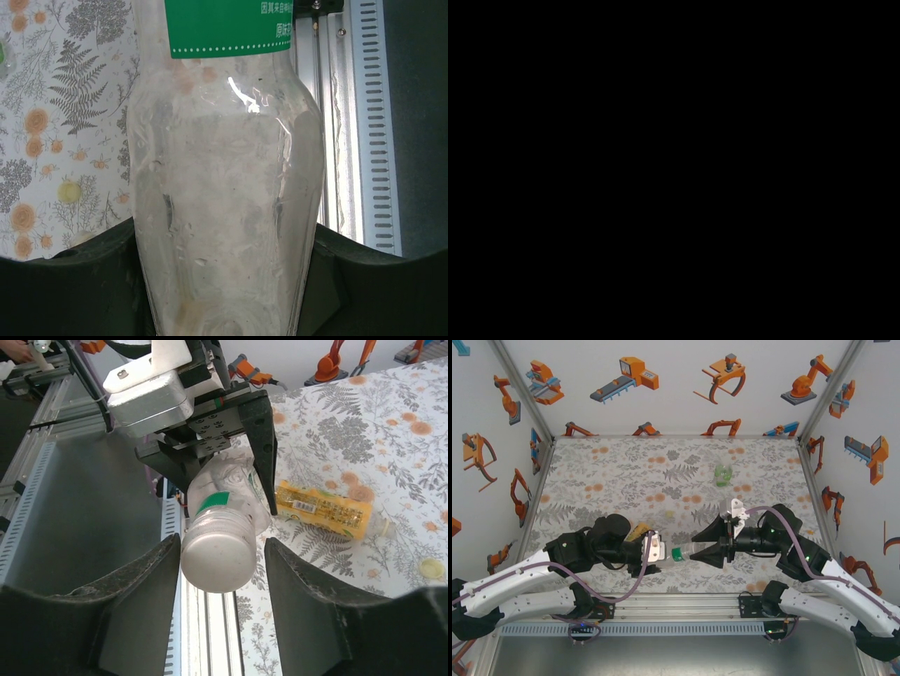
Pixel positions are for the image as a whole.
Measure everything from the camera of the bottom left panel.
(1) tool tip to the orange-yellow bottle at pixel (324, 508), distance please
Measure in centimetres. Roughly is fine.
Solution: 34
(2) tool tip to the loose cap at pixel (431, 566), distance please
Measure in centimetres. Roughly is fine.
Solution: 42
